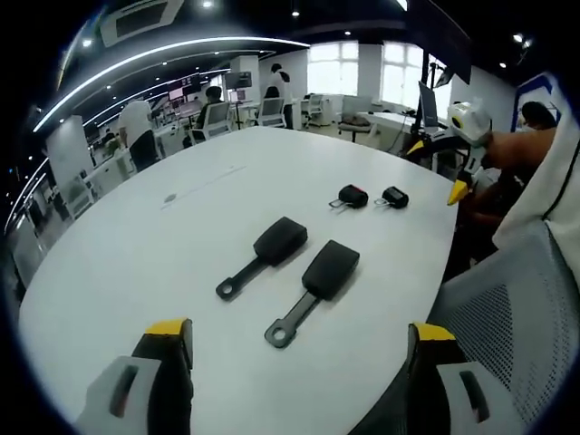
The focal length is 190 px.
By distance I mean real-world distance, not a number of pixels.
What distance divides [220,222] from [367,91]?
4.913m

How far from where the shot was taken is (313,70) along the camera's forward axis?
3800 mm

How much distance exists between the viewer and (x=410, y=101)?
309.1 centimetres

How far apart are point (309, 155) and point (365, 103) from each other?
127.76 inches

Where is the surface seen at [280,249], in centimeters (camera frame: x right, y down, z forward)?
(-2.5, 2.5, 26.3)

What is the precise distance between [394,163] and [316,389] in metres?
0.623

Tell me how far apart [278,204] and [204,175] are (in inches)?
10.97

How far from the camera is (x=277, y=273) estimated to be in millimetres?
250

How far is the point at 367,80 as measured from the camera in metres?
3.283

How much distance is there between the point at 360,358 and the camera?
0.540 ft

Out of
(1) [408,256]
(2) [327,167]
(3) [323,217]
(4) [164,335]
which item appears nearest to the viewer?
(4) [164,335]

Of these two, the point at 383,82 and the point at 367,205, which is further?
the point at 383,82

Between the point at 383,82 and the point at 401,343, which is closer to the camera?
the point at 401,343

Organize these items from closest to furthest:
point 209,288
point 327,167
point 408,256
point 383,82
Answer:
point 209,288 < point 408,256 < point 327,167 < point 383,82

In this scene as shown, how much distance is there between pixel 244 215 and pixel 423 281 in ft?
1.050

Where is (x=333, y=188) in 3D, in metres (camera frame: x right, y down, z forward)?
(0.078, -0.095, 0.411)

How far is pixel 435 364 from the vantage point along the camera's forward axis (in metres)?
0.051

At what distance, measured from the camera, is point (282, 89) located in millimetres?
2668

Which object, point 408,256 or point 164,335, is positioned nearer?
point 164,335

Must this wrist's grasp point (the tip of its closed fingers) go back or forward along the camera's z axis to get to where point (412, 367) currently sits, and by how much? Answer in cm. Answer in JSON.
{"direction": "back", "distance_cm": 5.7}

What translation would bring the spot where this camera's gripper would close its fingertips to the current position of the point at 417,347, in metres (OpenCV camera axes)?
(0.054, -0.002, -0.049)

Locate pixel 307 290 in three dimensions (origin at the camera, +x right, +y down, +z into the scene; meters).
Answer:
(0.011, 0.073, 0.228)

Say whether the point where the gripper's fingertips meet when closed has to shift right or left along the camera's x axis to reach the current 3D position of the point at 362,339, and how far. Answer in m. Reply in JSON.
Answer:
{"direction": "right", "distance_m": 0.068}

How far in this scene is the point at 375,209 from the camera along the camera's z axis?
35.4 centimetres

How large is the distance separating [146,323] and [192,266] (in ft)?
0.377

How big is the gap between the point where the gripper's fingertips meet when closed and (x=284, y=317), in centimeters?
9.8

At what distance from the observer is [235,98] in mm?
3007
